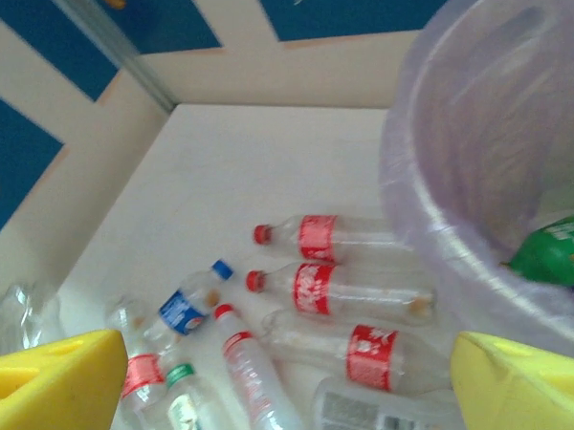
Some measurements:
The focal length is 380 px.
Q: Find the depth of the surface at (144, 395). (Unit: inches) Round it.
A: 19
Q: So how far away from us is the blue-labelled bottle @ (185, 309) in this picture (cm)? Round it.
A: 52
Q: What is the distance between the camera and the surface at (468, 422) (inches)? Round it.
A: 3
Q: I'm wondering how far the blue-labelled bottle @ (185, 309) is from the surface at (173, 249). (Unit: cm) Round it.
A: 17
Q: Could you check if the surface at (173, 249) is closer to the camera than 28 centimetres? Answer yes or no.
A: No
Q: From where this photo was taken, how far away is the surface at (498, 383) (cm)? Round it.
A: 7
